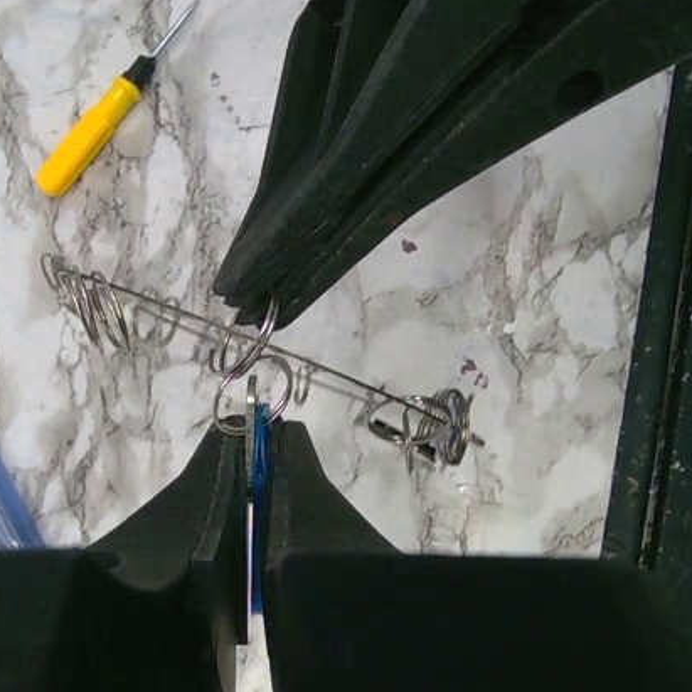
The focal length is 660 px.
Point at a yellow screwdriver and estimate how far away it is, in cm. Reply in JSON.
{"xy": [95, 127], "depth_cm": 38.7}
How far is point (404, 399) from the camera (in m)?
0.39
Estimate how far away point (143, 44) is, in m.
0.41
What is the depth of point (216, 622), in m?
0.07
